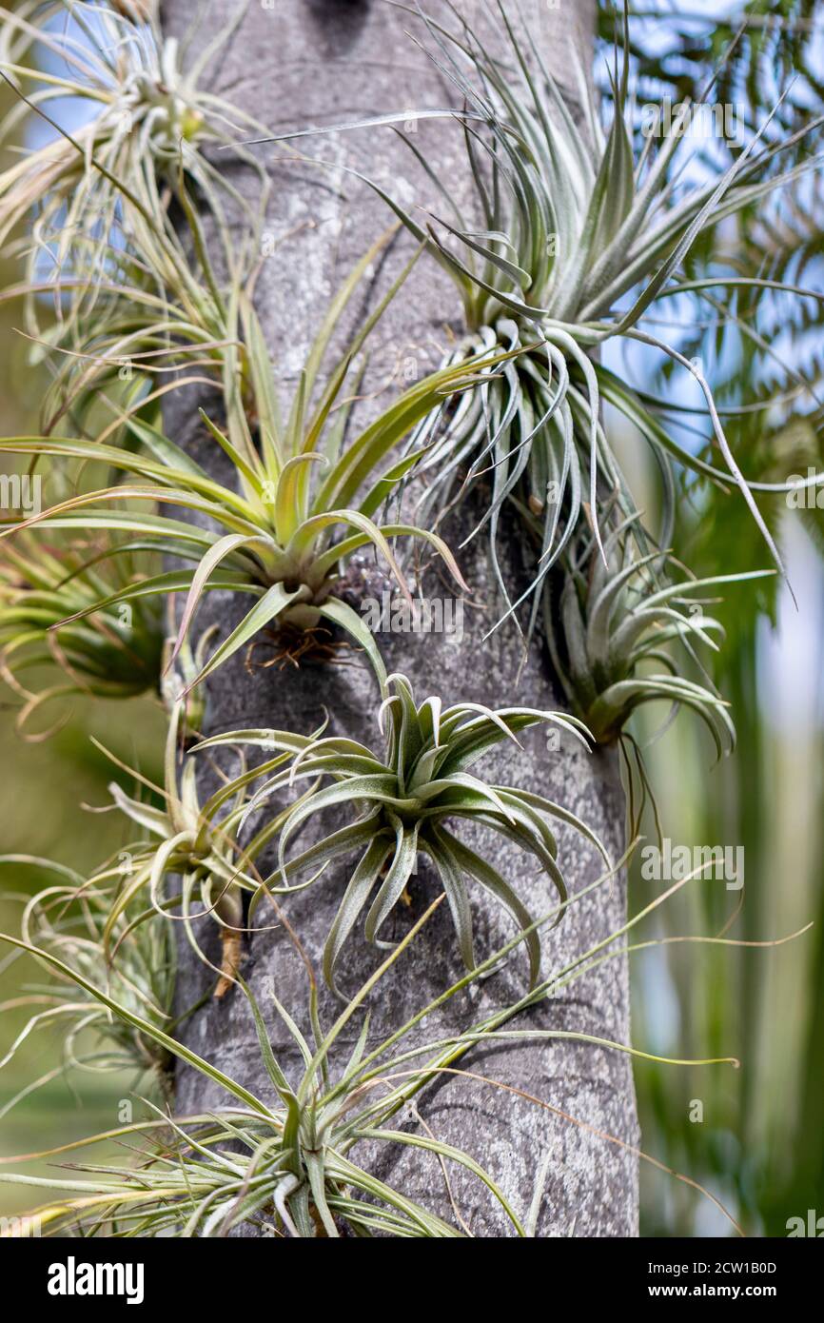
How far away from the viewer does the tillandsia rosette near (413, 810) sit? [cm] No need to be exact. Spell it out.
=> seventy-six centimetres
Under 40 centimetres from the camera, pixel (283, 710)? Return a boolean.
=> false
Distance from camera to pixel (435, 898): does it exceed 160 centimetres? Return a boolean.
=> false
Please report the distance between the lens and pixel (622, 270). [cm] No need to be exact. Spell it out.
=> eighty-five centimetres
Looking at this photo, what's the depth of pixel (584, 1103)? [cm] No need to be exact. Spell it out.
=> seventy-nine centimetres
